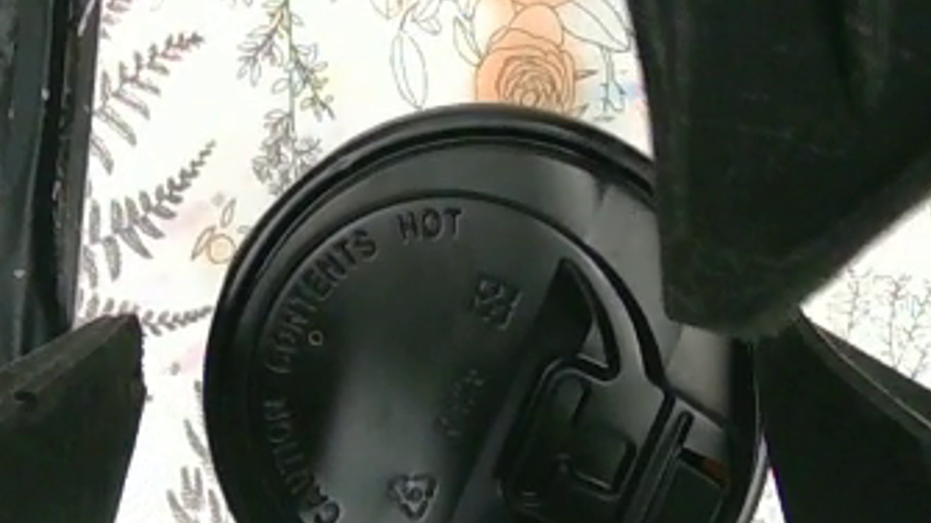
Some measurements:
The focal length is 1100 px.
**Question:** What left-right shift would put the TCP in line with the lid at (493, 468) (centimetres)? Positive means left.
**Answer:** -0.6

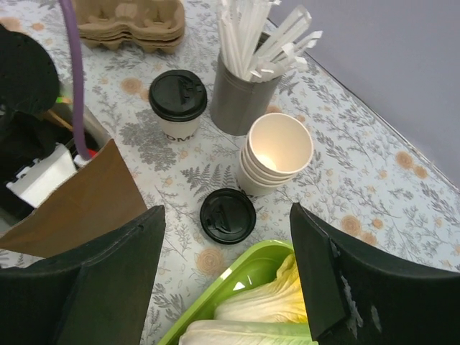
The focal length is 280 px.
**Question:** What left-right shift would put the TCP in line with the black lid at (227, 213) (centimetres)? Positive means left.
**Answer:** 0.4

